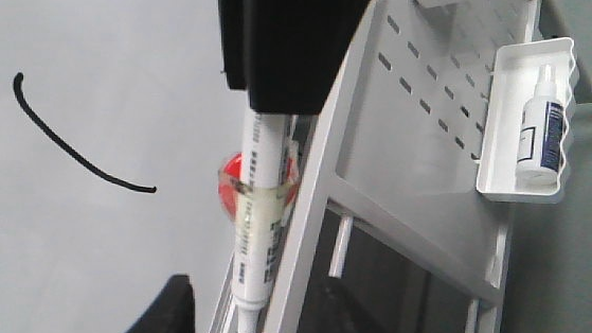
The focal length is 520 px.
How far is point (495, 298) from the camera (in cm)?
60.7
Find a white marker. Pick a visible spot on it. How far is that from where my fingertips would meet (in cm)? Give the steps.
Where the fingertips would meet: pixel (251, 312), depth ≈ 11.6 cm
White marker: pixel (266, 132), depth ≈ 15.0 cm
Ahead = object depth - fingertip depth = 15.0 - 11.6 = 3.4 cm
Right of the fingertips ≈ 0.4 cm
Down from the fingertips ≈ -4.2 cm
Total distance = √(ahead² + right² + down²) = √(3.4² + 0.4² + (-4.2)²) = 5.4 cm
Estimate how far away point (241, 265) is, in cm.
17.5
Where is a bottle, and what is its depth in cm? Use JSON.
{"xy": [539, 158], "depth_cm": 54.9}
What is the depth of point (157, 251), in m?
0.285
